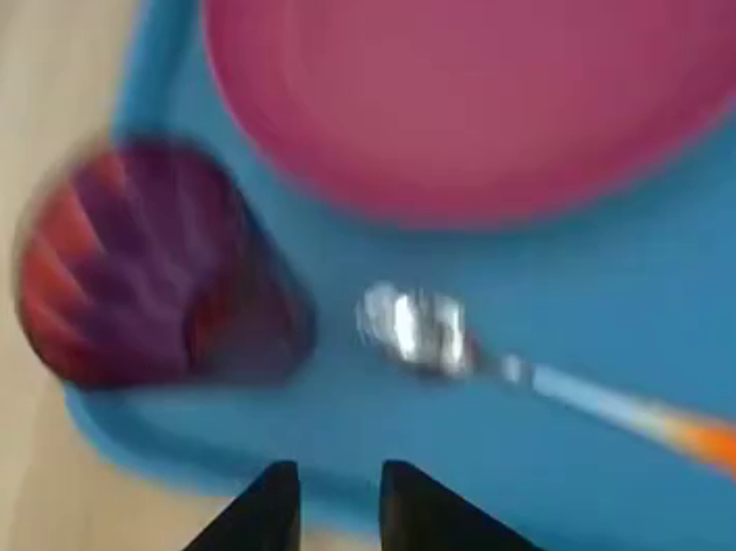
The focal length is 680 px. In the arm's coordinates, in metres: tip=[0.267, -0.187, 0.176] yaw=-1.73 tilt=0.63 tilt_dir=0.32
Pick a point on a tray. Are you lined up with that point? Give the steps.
Tray: pixel (720, 291)
Going straight down, the gripper lands at: (440, 506)
Gap right in the image ≈ 0.111 m
Gap up in the image ≈ 0.081 m
Image right, in the arm's axes = (cos(yaw), sin(yaw)) = (cos(-1.73), sin(-1.73)) = (-0.159, -0.987)
Image up, in the arm's axes = (-sin(yaw), cos(yaw)) = (0.987, -0.159)
Move = gap right × image right + gap up × image up = 0.111 × (-0.159, -0.987) + 0.081 × (0.987, -0.159) = (0.062, -0.122) m
Goal = tip + move = (0.267, -0.187) + (0.062, -0.122) = (0.329, -0.309) m
Length of the move = √(0.062² + (-0.122)²) = 0.137 m
Lined up (within 0.02 m)? 0.137 ≥ 0.02, so no
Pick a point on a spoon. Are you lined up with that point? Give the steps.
Spoon: pixel (411, 320)
Going straight down, the gripper lands at: (440, 506)
Gap right in the image ≈ -0.008 m
Gap up in the image ≈ 0.081 m
Image right, in the arm's axes = (cos(yaw), sin(yaw)) = (cos(-1.73), sin(-1.73)) = (-0.159, -0.987)
Image up, in the arm's axes = (-sin(yaw), cos(yaw)) = (0.987, -0.159)
Move = gap right × image right + gap up × image up = -0.008 × (-0.159, -0.987) + 0.081 × (0.987, -0.159) = (0.081, -0.005) m
Goal = tip + move = (0.267, -0.187) + (0.081, -0.005) = (0.348, -0.192) m
Length of the move = √(0.081² + (-0.005)²) = 0.081 m
Lined up (within 0.02 m)? 0.081 ≥ 0.02, so no
